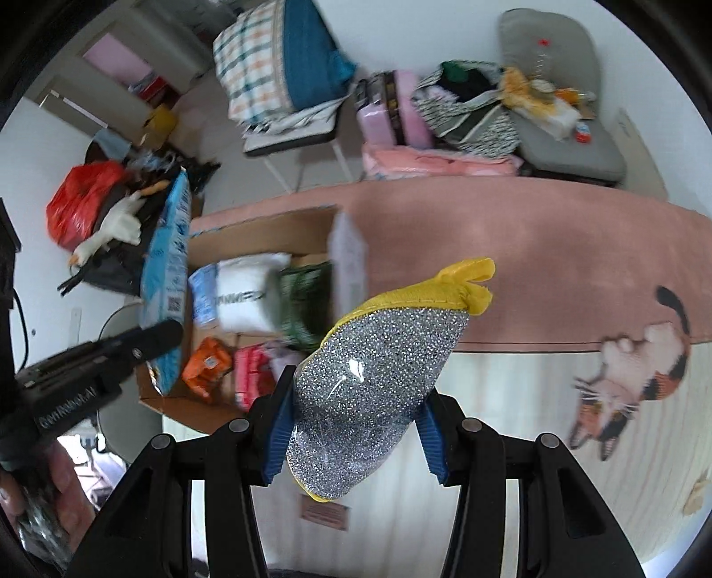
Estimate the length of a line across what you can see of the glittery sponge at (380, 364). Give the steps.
Real span ≈ 4.7 cm
Edge pixels: (329, 331), (427, 395)
Span in the image = √((427 − 329)² + (395 − 331)²) = 117 px
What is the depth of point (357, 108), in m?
0.757
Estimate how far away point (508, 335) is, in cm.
29.2
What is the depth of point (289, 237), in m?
0.333
